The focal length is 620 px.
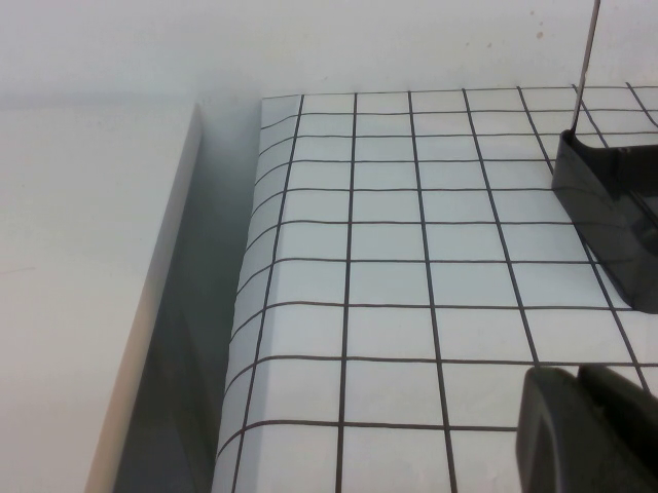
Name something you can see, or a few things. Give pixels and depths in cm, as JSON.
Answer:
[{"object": "rack", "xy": [609, 205], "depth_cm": 34.3}]

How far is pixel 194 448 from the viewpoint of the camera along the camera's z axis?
0.714 meters

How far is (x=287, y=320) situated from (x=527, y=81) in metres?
0.330

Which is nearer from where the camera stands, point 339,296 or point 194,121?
point 339,296

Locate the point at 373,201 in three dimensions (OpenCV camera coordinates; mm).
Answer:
(33, -35, 415)

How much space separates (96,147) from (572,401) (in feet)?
1.566

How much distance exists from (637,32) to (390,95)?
8.01 inches

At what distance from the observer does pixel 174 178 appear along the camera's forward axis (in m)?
0.464

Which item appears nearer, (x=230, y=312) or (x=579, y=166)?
(x=579, y=166)

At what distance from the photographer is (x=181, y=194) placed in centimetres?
47.1

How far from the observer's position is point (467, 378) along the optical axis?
29.9 centimetres

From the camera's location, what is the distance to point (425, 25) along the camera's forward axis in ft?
1.655

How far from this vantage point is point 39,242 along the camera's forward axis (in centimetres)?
40.6

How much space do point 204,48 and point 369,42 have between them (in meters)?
0.139

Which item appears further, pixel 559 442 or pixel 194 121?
pixel 194 121

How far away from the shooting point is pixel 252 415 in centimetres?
29.2

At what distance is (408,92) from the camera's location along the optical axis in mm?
537

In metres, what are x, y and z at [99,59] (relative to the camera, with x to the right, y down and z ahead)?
(-0.193, -0.167, 0.535)
